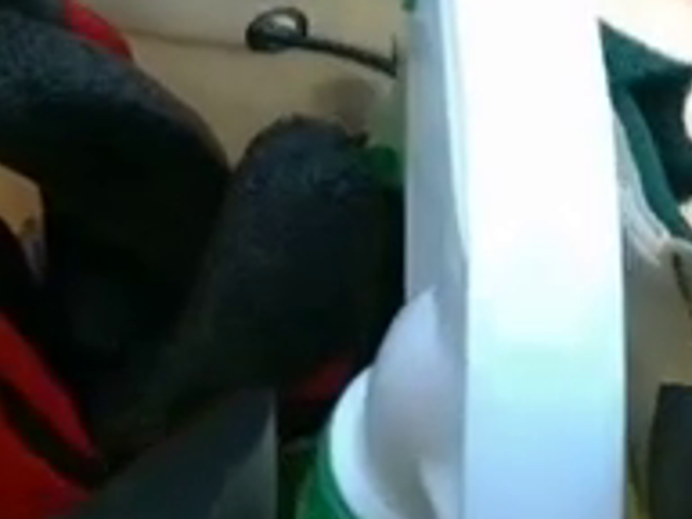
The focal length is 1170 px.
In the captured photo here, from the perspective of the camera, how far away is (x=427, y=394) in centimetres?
10.2

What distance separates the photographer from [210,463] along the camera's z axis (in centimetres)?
8.8

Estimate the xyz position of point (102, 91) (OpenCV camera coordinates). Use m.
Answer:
(-0.032, -0.022, 0.154)

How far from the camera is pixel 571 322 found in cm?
9.2

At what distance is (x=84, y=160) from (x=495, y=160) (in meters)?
0.077

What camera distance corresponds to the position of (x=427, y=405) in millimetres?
102

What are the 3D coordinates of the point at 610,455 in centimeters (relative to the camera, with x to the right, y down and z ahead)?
(2.0, 1.5, 9.0)

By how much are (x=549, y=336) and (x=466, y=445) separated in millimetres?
11

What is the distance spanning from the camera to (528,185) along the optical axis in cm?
9.5

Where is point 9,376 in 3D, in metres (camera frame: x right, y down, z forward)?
(-0.052, 0.018, 0.182)

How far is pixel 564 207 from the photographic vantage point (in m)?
0.095

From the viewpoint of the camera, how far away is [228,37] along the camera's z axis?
17.9 cm

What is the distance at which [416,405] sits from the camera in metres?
0.104

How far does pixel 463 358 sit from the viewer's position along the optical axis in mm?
93
